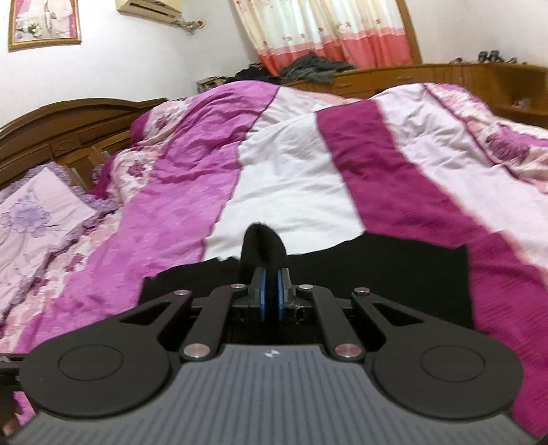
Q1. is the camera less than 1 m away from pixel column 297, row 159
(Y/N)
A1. Y

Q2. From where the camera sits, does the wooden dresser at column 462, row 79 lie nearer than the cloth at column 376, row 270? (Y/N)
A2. N

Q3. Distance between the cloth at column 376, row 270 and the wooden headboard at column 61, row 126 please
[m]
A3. 1.484

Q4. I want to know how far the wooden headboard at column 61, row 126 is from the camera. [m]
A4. 0.934

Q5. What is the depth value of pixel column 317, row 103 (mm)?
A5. 1006

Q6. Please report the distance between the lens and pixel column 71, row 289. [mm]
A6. 423

